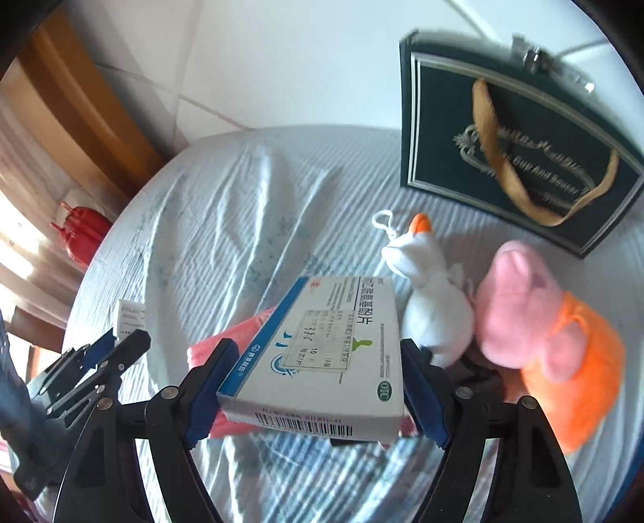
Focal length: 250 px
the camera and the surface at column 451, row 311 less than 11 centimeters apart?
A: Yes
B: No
B
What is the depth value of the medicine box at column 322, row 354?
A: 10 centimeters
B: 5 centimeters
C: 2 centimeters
A
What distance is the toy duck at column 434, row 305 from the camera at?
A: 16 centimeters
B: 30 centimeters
A
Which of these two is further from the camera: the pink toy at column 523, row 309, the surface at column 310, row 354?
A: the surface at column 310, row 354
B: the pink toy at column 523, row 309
B
